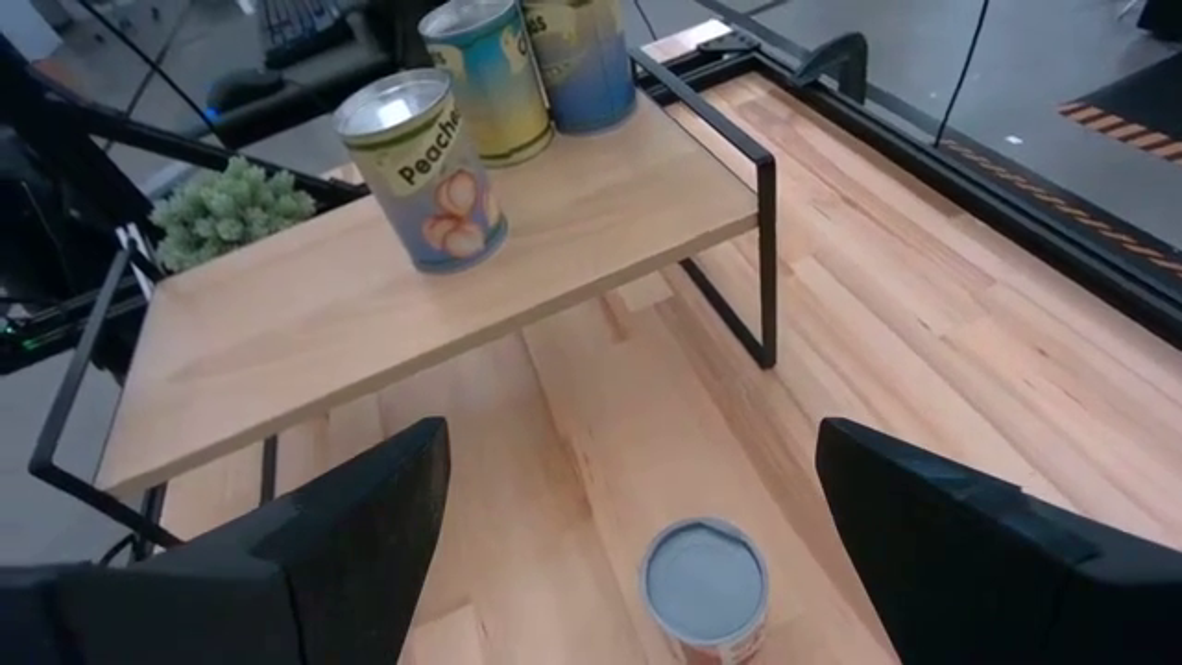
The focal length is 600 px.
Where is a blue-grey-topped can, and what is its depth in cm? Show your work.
Location: (704, 582)
Edge pixels: (641, 591), (767, 591)
Span in the image = 767 - 641 = 126 px
Physical span ~ 6.3 cm
Depth = focal length * physical span / span in the image = 600 * 6.3 / 126 = 30.0 cm
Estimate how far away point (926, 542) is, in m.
0.079
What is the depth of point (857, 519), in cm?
9.4
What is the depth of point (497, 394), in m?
0.492
